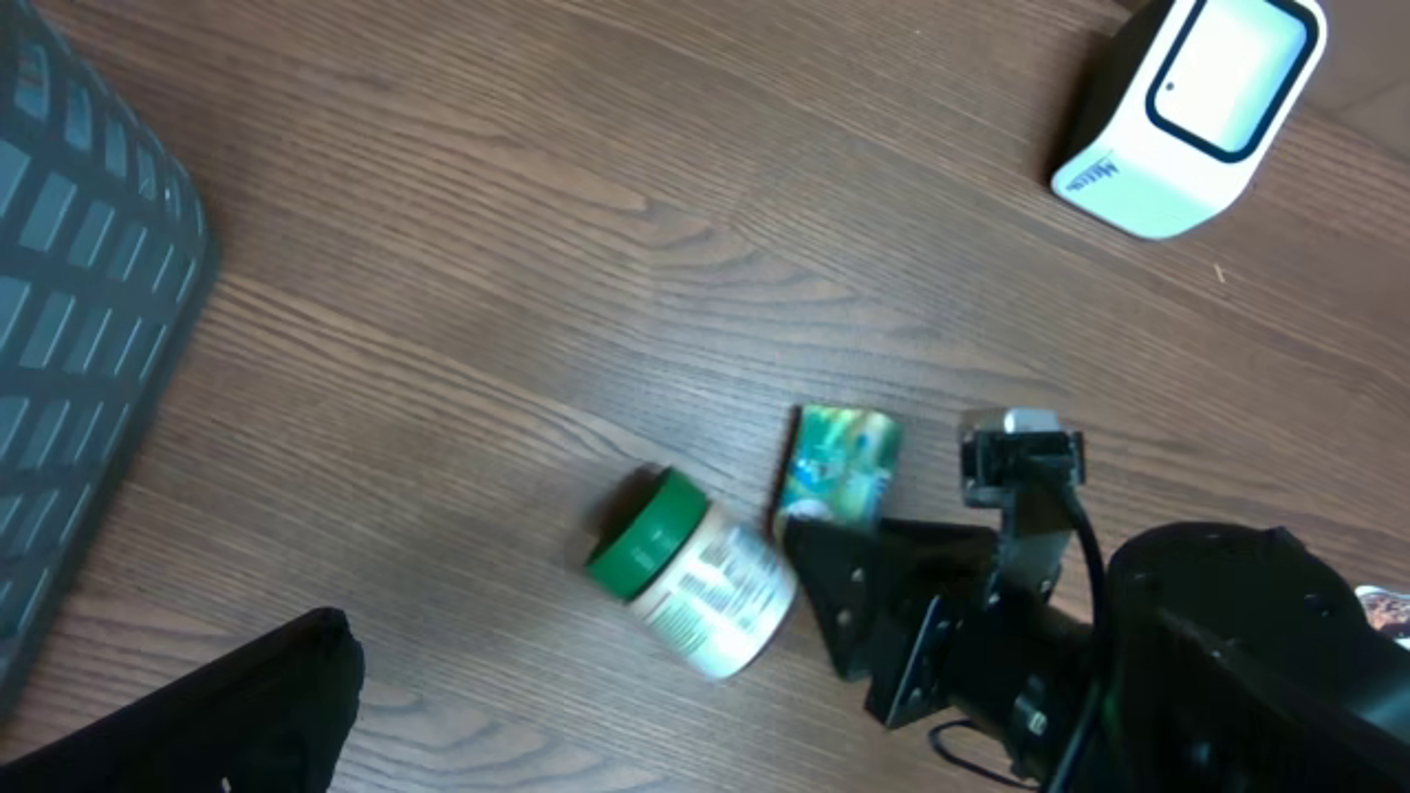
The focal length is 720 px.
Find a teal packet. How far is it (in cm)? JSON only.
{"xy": [840, 470], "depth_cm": 38.1}
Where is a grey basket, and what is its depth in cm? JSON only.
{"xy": [104, 234], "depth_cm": 25.2}
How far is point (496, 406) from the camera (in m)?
0.373
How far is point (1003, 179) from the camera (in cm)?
43.9
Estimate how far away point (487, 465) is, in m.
0.370
